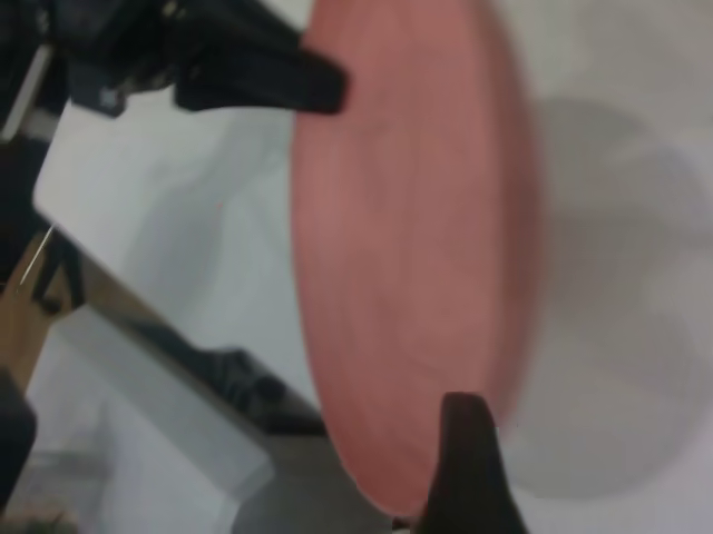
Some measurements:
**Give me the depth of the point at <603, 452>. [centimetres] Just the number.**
31.3

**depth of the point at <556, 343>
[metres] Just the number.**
0.339

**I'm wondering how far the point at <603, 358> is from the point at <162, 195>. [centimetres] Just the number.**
42.4

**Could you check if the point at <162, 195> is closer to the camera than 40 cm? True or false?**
false

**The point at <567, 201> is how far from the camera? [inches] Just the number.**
13.9

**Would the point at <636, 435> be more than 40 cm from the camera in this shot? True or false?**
false

